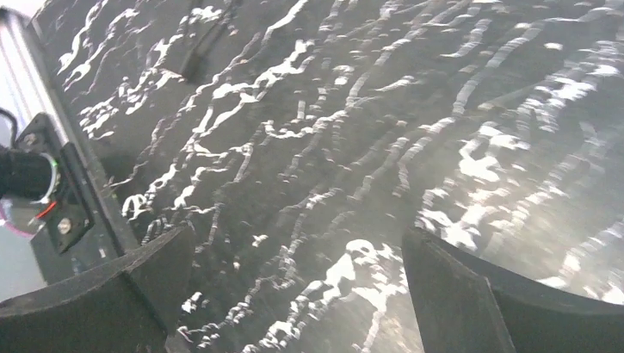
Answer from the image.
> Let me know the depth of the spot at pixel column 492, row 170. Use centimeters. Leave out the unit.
28.0
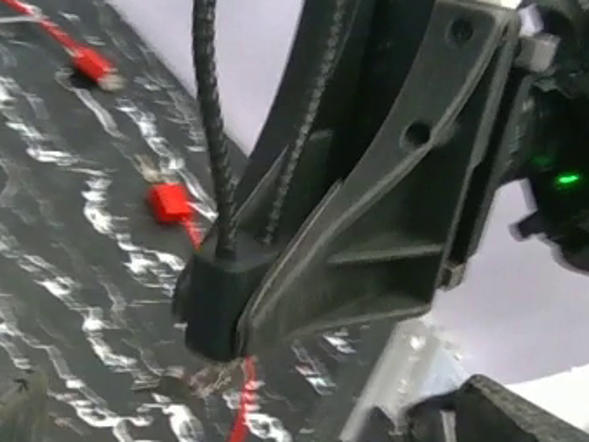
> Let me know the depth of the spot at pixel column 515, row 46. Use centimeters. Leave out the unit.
23.2
